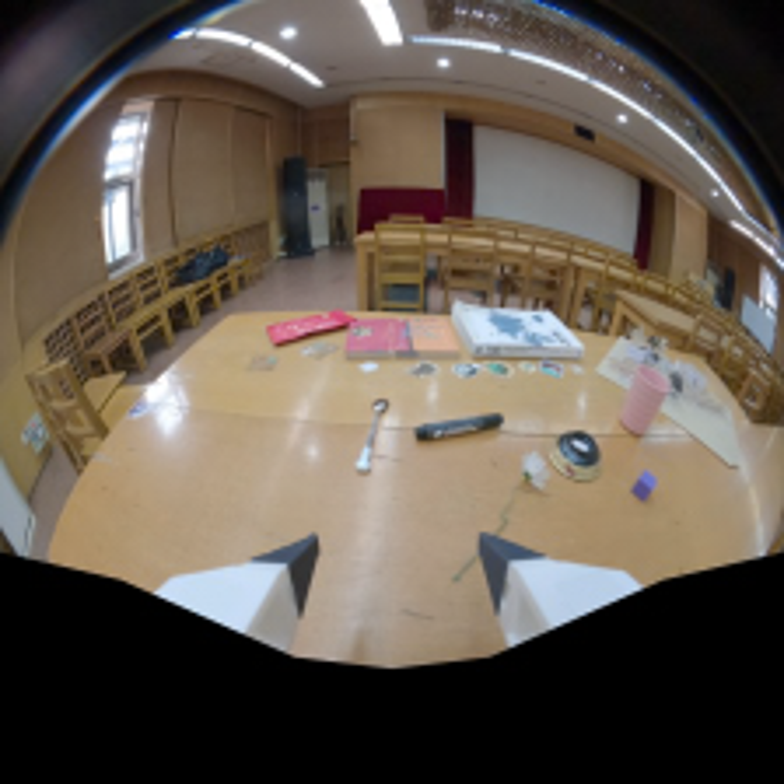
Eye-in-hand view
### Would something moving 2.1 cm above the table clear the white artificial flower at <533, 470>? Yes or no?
no

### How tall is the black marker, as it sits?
2.0 cm

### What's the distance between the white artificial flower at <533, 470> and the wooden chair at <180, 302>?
363.7 cm

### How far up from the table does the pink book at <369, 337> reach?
1.8 cm

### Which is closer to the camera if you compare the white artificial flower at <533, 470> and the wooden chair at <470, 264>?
the white artificial flower

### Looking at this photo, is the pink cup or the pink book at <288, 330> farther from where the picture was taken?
the pink book

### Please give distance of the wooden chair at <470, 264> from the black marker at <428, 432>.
232.0 cm

